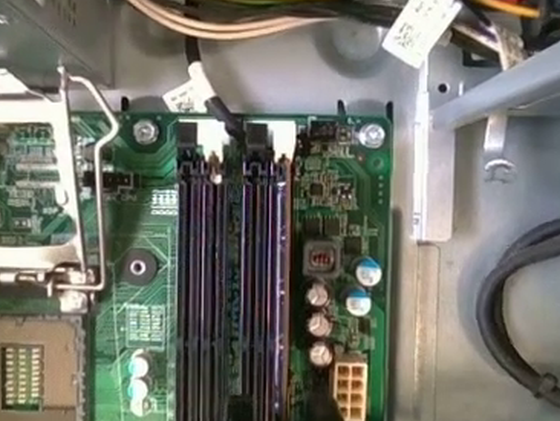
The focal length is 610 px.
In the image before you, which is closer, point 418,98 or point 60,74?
point 60,74

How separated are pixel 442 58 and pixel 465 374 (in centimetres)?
10.8

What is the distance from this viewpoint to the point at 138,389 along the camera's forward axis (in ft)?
0.62

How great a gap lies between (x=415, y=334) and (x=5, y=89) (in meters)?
0.15

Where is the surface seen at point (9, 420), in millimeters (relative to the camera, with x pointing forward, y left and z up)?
(188, 88, -68)

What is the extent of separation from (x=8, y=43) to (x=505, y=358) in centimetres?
17.7

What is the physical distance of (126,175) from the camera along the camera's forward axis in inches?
7.19

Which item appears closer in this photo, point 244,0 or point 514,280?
point 244,0

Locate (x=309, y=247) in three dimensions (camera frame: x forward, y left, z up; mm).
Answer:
(188, -9, -11)

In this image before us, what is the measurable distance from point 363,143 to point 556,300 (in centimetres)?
8.9

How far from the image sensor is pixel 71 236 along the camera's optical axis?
190 millimetres

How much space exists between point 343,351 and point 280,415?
2.8 centimetres

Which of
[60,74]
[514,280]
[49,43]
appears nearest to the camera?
[49,43]

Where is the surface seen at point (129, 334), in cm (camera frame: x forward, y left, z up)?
(19.2, 4.9, -4.0)

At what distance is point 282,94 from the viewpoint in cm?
20.4

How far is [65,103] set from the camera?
16.4cm

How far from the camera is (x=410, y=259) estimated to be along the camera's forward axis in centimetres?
20.8

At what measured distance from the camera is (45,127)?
0.19m

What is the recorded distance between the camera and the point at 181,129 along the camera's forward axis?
17.5cm

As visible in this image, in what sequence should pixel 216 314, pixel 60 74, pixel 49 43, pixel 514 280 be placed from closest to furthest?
pixel 49 43
pixel 60 74
pixel 216 314
pixel 514 280

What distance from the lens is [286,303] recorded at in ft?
0.60

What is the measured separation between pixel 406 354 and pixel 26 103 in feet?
0.48

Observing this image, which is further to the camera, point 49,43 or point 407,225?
point 407,225
